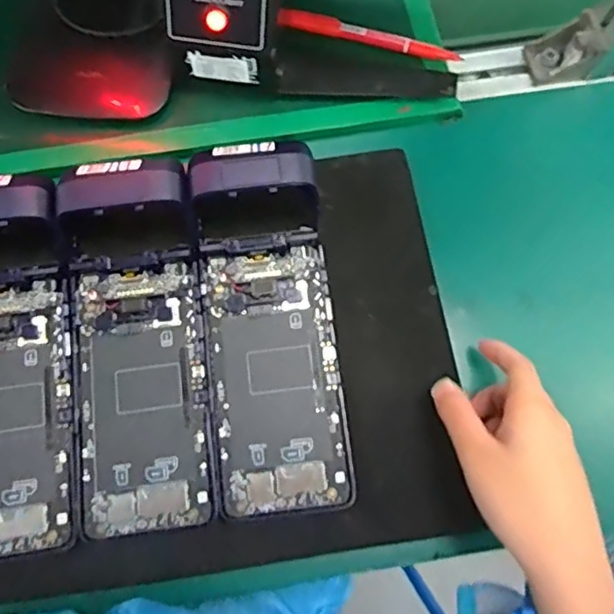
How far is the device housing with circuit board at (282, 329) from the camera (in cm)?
37.7
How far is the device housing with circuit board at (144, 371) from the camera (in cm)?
37.9
